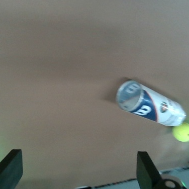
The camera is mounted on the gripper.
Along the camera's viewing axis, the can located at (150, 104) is 46.2 cm out.
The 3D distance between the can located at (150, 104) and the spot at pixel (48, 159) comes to 35.4 cm.
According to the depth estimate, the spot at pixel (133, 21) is 37.9 cm from the camera.
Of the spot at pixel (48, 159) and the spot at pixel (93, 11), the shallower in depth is the spot at pixel (93, 11).
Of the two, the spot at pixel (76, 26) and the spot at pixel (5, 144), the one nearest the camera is the spot at pixel (76, 26).
